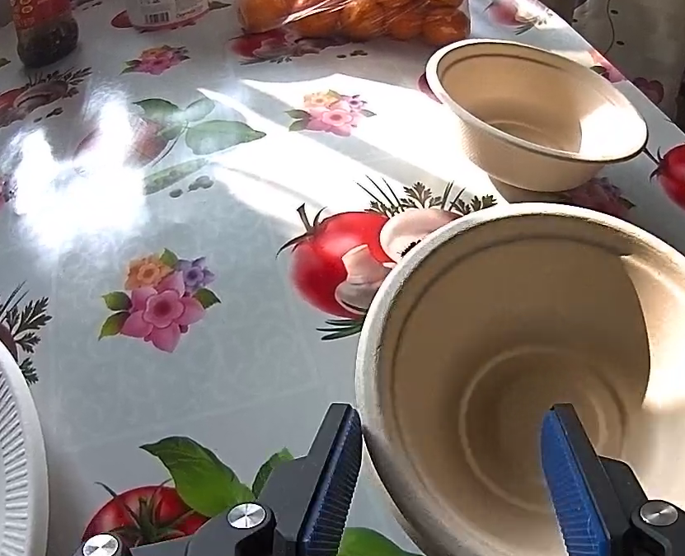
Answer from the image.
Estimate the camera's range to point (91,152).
11.9 inches.

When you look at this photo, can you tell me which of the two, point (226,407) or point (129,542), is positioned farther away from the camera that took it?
Point (226,407).

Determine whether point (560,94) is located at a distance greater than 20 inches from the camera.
No.

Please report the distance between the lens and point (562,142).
11.8 inches.

